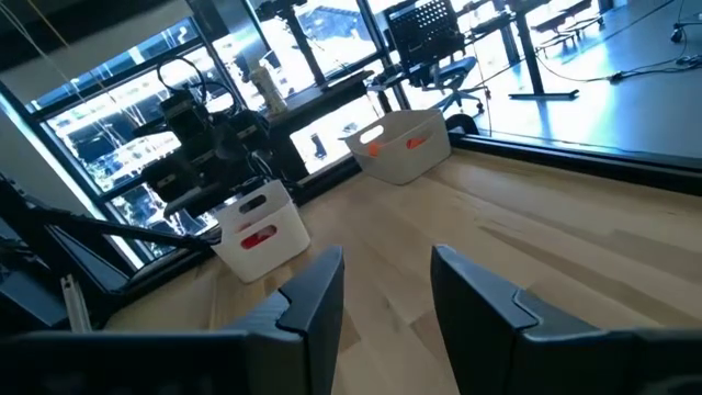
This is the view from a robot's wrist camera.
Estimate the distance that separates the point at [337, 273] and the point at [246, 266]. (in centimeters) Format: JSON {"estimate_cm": 49.2}
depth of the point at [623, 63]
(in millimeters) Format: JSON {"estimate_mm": 2905}
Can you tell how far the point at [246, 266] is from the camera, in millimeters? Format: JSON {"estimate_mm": 541}
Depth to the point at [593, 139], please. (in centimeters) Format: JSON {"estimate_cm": 219.1}
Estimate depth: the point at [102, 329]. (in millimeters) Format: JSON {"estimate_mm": 646}
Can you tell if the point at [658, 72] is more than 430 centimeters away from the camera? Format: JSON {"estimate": false}
